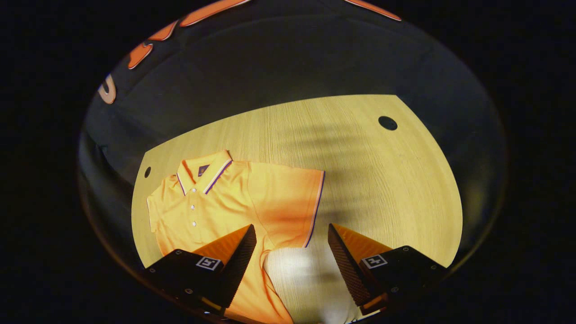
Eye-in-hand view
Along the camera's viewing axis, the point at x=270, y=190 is 25.0cm out.
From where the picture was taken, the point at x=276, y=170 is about 27.0cm away.
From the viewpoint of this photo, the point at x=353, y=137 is 27.7cm away.
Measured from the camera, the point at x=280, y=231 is 21.1cm away.
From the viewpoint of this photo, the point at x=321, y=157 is 26.8cm away.
